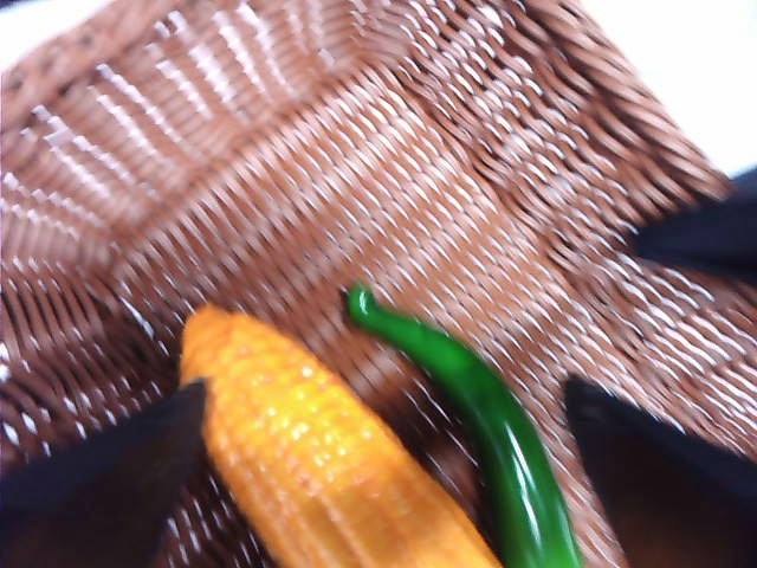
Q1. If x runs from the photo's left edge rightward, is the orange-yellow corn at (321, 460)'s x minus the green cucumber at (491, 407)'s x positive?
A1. No.

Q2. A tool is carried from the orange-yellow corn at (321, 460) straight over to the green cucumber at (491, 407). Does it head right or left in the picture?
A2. Right.

